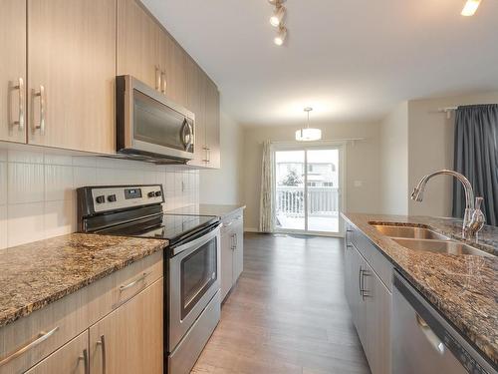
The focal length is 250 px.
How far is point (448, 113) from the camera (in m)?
3.322
